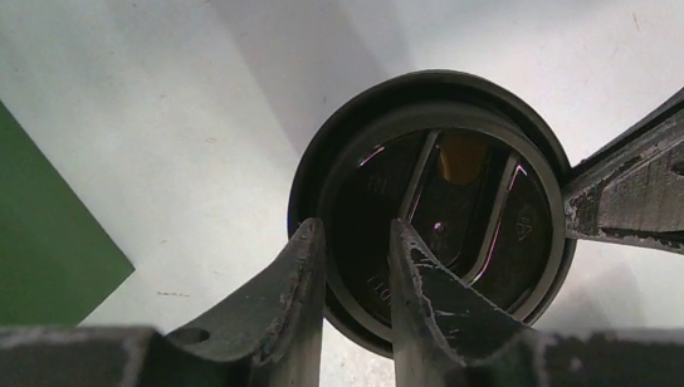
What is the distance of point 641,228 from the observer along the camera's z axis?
0.493 ft

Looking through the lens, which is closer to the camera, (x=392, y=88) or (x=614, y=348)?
(x=614, y=348)

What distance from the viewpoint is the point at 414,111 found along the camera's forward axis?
151mm

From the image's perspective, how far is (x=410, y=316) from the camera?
0.294 feet

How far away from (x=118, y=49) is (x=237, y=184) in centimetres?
8.4

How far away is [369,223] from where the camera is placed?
16.1 centimetres

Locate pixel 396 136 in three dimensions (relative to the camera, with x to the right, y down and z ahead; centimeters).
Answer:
(1.5, -1.6, 15.1)

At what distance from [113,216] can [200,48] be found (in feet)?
0.303

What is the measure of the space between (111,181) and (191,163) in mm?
39

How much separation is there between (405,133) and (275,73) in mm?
129

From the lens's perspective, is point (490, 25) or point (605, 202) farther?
point (490, 25)

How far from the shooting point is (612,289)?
0.292 metres

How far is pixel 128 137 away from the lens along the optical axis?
0.263m

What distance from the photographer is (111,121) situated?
261 millimetres

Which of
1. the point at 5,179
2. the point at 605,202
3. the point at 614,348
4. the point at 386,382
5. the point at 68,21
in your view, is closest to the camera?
the point at 614,348

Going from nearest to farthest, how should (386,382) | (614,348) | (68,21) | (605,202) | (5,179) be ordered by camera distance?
(614,348) < (605,202) < (5,179) < (68,21) < (386,382)

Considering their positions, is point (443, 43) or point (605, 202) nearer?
point (605, 202)

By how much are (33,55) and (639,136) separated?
0.257m

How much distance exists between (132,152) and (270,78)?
7.6 cm

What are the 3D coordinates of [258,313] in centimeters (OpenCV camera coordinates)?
(-1.3, 1.9, 8.6)

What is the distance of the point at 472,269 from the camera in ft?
0.509

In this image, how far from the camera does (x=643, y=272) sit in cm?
29.2

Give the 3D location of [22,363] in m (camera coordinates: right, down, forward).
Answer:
(-0.019, 0.010, 0.034)
